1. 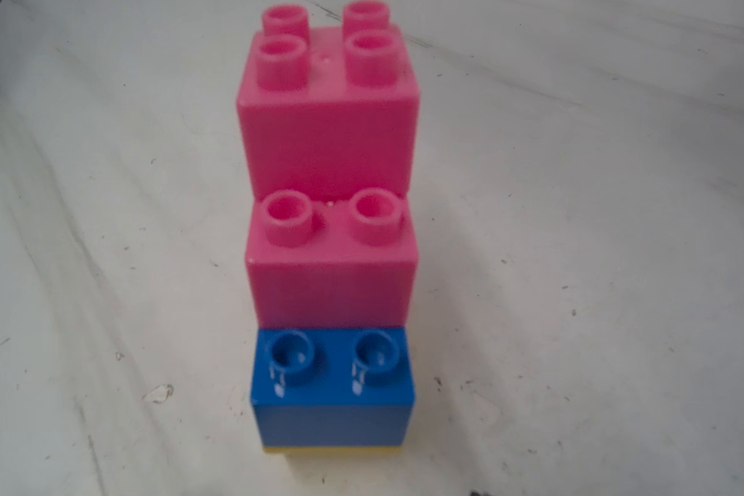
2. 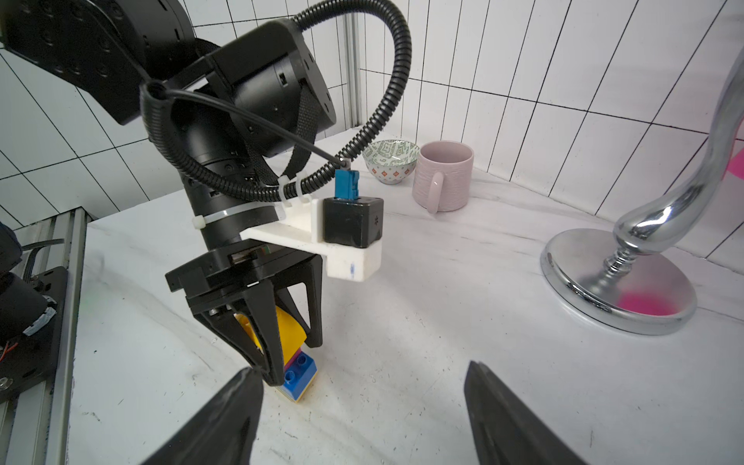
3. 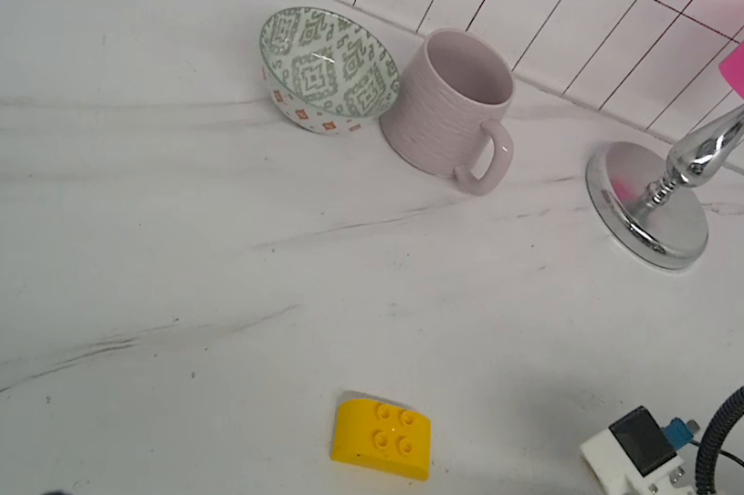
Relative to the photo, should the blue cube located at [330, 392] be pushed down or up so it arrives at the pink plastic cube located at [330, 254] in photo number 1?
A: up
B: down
A
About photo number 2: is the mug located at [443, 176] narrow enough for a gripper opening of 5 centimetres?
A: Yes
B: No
B
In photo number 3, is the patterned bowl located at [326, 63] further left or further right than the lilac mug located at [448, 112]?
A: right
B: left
B
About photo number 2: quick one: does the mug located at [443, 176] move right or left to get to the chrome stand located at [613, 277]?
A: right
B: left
A
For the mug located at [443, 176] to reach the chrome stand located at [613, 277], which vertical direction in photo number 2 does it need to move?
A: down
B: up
A
